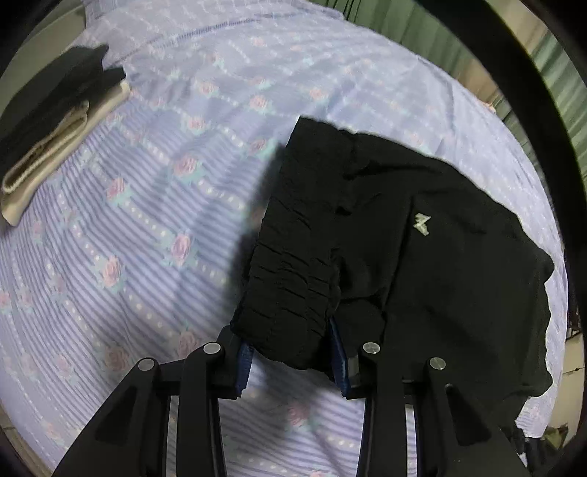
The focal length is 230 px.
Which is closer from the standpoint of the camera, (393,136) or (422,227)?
(422,227)

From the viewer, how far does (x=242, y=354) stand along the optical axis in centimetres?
7.9

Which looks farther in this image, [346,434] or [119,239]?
[119,239]

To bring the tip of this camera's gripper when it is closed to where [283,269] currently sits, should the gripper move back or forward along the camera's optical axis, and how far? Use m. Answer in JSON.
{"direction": "back", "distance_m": 0.023}

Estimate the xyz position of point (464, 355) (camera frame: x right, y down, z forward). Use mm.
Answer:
(134, 82, 121)

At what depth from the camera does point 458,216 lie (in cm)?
15.7

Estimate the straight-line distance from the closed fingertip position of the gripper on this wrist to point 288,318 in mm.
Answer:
36

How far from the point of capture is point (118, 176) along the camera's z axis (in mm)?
152

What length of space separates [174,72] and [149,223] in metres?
0.242

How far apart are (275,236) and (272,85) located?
0.206m

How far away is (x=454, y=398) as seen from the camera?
0.047 m

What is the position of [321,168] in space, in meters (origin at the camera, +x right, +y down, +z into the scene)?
(0.021, -0.054, 0.145)

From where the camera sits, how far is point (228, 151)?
0.172 m

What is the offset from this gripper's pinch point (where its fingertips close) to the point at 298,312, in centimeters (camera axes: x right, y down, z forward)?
(0.4, -0.7, -3.3)

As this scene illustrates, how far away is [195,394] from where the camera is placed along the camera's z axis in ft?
0.172

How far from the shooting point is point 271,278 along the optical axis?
0.339 ft

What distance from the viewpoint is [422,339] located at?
12.0cm

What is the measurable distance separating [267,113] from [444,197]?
0.597 ft

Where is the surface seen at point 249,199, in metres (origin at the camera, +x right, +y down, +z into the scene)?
(-0.030, -0.036, 0.159)

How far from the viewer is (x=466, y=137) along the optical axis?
0.266 metres

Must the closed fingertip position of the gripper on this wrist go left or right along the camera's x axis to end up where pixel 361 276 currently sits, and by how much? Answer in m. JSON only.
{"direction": "right", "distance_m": 0.041}

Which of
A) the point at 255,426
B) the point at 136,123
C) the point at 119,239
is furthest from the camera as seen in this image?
the point at 136,123

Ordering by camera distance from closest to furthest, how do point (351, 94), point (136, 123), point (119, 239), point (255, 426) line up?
point (255, 426) → point (119, 239) → point (136, 123) → point (351, 94)

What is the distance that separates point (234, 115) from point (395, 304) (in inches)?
8.36

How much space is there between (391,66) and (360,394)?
525 mm

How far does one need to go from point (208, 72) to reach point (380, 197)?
0.266 meters
